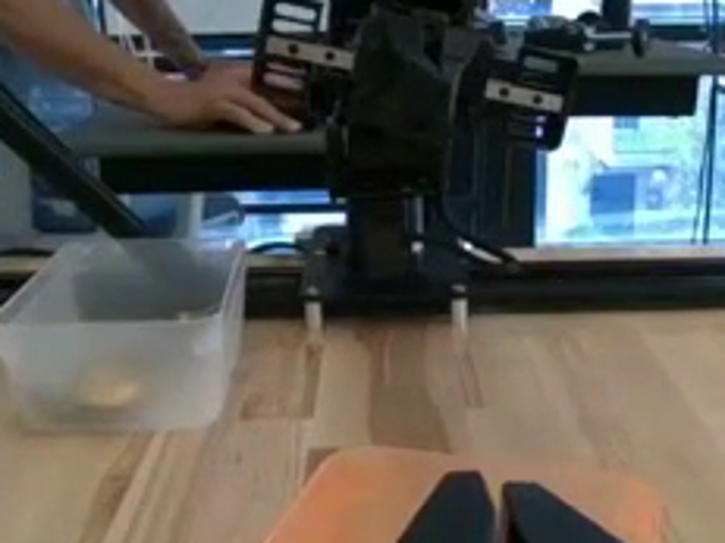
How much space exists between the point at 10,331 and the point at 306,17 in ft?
0.780

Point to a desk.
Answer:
(164, 139)

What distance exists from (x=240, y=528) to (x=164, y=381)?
0.409 feet

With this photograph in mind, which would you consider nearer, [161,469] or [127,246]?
[161,469]

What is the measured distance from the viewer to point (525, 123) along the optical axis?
0.594m

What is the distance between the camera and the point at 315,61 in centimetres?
57.6

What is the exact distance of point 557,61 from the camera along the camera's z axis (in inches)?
22.94

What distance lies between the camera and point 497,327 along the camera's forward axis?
28.70 inches

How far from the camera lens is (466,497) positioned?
0.311 feet

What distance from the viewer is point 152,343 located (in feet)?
1.836

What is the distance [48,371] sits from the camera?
56.7cm

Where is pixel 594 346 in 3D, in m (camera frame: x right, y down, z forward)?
(0.160, 0.052, 0.688)

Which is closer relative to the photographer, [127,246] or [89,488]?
[89,488]

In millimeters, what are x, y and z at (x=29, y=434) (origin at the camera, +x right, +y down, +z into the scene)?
(-187, 93, 578)

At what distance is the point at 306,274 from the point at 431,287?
9.8cm

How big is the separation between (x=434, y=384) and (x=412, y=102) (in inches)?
7.26

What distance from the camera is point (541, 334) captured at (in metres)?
0.712
